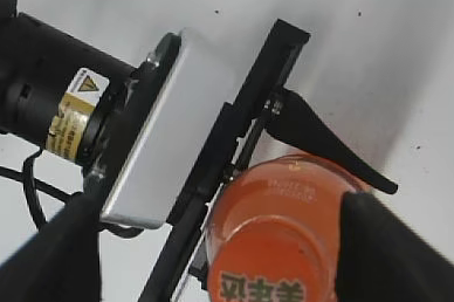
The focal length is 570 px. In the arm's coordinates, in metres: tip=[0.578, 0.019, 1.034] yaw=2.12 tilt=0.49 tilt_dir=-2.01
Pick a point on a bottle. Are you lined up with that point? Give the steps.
Bottle: pixel (274, 221)
Going straight down, the gripper lands at: (267, 199)
Gap right in the picture ≈ 0.005 m
Gap up in the picture ≈ -0.003 m
Picture right, in the arm's axes = (cos(yaw), sin(yaw)) = (cos(2.12), sin(2.12)) = (-0.522, 0.853)
Picture up, in the arm's axes = (-sin(yaw), cos(yaw)) = (-0.853, -0.522)
Move = gap right * picture right + gap up * picture up = 0.005 * (-0.522, 0.853) + (-0.003) * (-0.853, -0.522) = (0.000, 0.006) m
Target = tip + move = (0.578, 0.019) + (0.000, 0.006) = (0.578, 0.025) m
Length of the move = sqrt(0.000^2 + 0.006^2) = 0.006 m
Lined up (within 0.02 m)? 0.006 < 0.02, so yes
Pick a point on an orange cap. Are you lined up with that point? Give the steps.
Orange cap: pixel (266, 290)
Going straight down, the gripper lands at: (267, 199)
Gap right in the picture ≈ 0.006 m
Gap up in the picture ≈ -0.018 m
Picture right, in the arm's axes = (cos(yaw), sin(yaw)) = (cos(2.12), sin(2.12)) = (-0.522, 0.853)
Picture up, in the arm's axes = (-sin(yaw), cos(yaw)) = (-0.853, -0.522)
Move = gap right * picture right + gap up * picture up = 0.006 * (-0.522, 0.853) + (-0.018) * (-0.853, -0.522) = (0.012, 0.015) m
Target = tip + move = (0.578, 0.019) + (0.012, 0.015) = (0.590, 0.034) m
Length of the move = sqrt(0.012^2 + 0.015^2) = 0.019 m
Lined up (within 0.02 m)? 0.019 < 0.02, so yes
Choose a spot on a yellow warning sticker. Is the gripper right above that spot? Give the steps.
Yellow warning sticker: pixel (81, 97)
Going straight down, the gripper lands at: (267, 199)
Gap right in the picture ≈ -0.096 m
Gap up in the picture ≈ 0.032 m
Picture right, in the arm's axes = (cos(yaw), sin(yaw)) = (cos(2.12), sin(2.12)) = (-0.522, 0.853)
Picture up, in the arm's axes = (-sin(yaw), cos(yaw)) = (-0.853, -0.522)
Move = gap right * picture right + gap up * picture up = -0.096 * (-0.522, 0.853) + 0.032 * (-0.853, -0.522) = (0.023, -0.099) m
Target = tip + move = (0.578, 0.019) + (0.023, -0.099) = (0.601, -0.080) m
Length of the move = sqrt(0.023^2 + (-0.099)^2) = 0.102 m
Lined up (within 0.02 m)? 0.102 >= 0.02, so no
